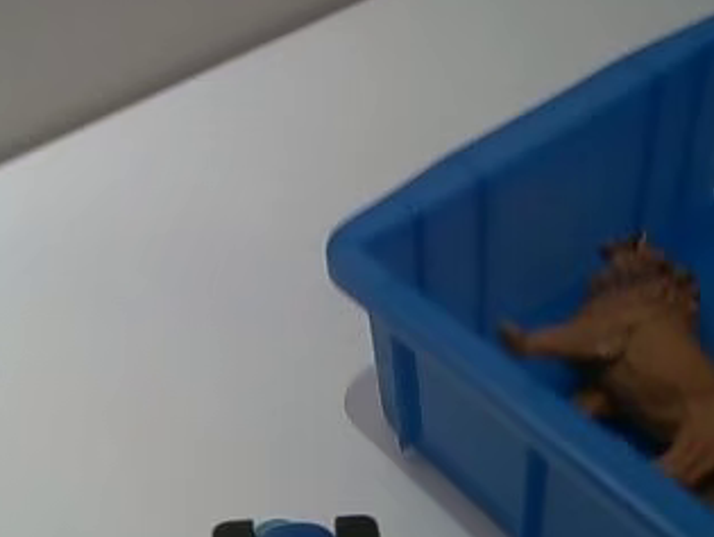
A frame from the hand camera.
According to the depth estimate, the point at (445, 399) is 22.8 cm from the camera.
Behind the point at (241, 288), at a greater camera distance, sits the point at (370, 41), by 12.9 cm.
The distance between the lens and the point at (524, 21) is 45.7 cm.
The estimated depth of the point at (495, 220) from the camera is 26.1 cm.
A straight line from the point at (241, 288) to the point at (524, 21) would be 22.5 cm long.
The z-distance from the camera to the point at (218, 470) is 26.7 cm.
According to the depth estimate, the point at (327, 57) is 44.6 cm from the camera.
